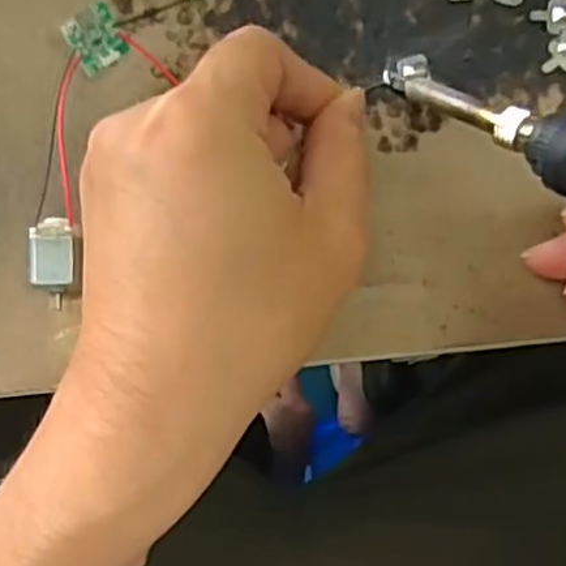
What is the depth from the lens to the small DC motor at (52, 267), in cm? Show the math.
Edges: (57, 216), (57, 307)
True size across the view: about 3.2 cm
Size in the image = 307 - 216 = 91 px
Focal length: about 780 px
Depth = focal length * true size / size in the image = 780 * 3.2 / 91 = 27.4 cm
